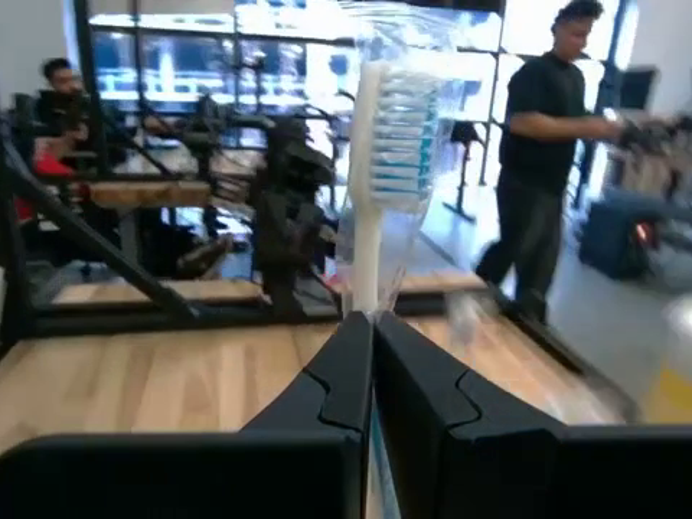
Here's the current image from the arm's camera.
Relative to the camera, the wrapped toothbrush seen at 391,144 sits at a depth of 0.11 m.
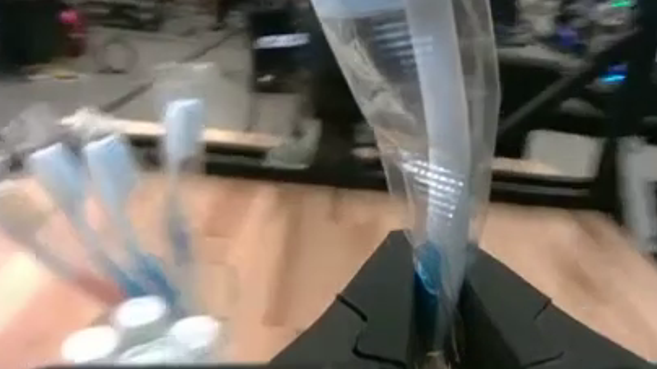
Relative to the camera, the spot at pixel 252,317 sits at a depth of 0.43 m.
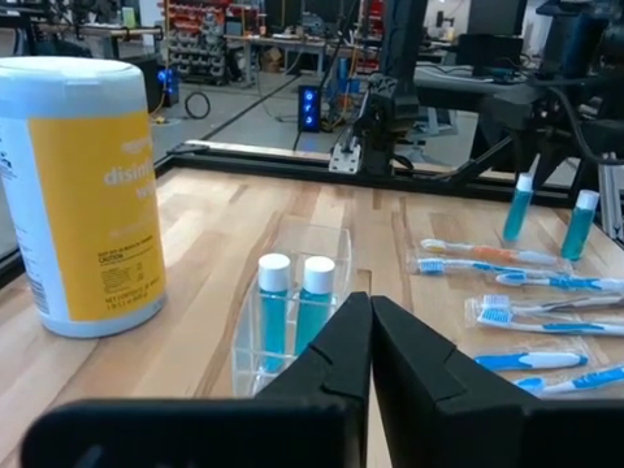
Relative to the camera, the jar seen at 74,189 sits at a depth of 0.30 m.
